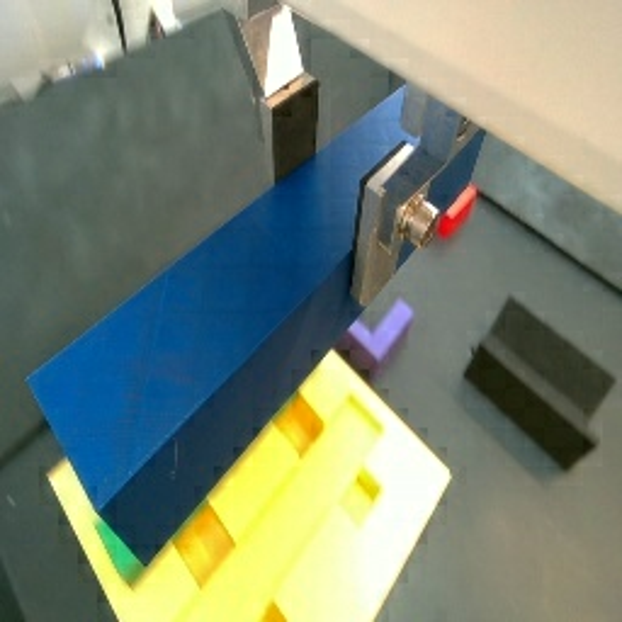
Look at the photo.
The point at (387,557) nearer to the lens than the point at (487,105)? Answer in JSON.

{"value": false}

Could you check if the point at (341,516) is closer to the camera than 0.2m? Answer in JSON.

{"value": false}

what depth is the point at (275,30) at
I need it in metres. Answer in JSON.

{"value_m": 0.135}

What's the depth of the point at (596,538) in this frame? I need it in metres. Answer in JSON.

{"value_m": 0.343}

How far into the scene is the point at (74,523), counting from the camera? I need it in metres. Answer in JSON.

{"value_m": 0.280}

